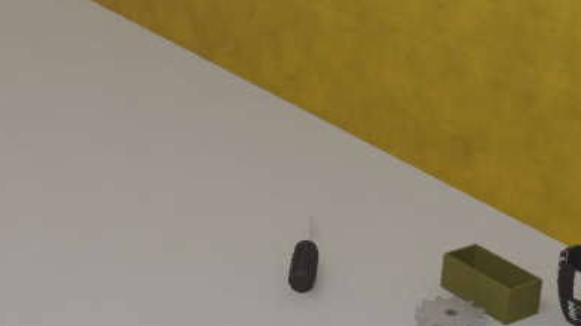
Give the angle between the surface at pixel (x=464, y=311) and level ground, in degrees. 0
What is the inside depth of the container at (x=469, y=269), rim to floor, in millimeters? 28
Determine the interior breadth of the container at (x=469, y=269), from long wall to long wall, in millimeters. 32
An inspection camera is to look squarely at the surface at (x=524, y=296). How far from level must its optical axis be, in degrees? 0
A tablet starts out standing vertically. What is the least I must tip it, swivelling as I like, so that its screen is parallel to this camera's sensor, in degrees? 21
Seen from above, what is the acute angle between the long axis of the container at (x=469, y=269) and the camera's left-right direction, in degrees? 55
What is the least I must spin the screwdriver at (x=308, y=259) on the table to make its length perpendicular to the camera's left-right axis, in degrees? 4
